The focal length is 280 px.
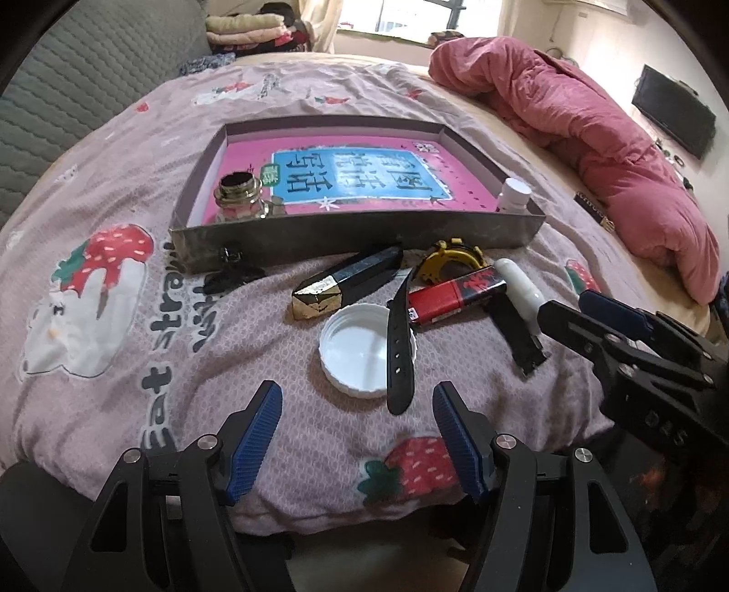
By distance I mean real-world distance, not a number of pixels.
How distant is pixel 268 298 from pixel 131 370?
0.321 ft

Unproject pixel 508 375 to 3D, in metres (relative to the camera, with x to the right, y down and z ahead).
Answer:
(0.094, 0.040, 0.158)

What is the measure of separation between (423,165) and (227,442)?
0.320 meters

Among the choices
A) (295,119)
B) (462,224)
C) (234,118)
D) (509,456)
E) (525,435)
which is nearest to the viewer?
(509,456)

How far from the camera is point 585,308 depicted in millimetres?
149

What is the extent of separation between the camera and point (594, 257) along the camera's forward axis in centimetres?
24.9

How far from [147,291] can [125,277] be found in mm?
29

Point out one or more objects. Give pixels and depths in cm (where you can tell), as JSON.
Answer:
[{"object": "pink quilt", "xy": [592, 137]}, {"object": "glass bottle", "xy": [239, 198]}, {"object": "white pill bottle", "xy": [514, 195], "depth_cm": 19.7}, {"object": "black hair clip", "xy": [230, 273], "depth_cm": 16.5}, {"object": "black-and-gold case", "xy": [346, 285], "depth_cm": 16.6}, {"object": "white earbud case", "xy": [520, 287], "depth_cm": 16.4}]

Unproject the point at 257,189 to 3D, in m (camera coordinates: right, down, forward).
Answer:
(-0.074, -0.089, 0.180)

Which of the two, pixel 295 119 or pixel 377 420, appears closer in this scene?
pixel 377 420

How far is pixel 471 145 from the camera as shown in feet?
0.956

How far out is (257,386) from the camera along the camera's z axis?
5.42 inches

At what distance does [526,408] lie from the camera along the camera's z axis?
151 mm

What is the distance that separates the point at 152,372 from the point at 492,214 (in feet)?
0.833

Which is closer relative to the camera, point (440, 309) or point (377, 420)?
point (377, 420)

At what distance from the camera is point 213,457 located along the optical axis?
66mm

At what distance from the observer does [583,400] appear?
16.8 centimetres

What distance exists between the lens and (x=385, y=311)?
0.160 m
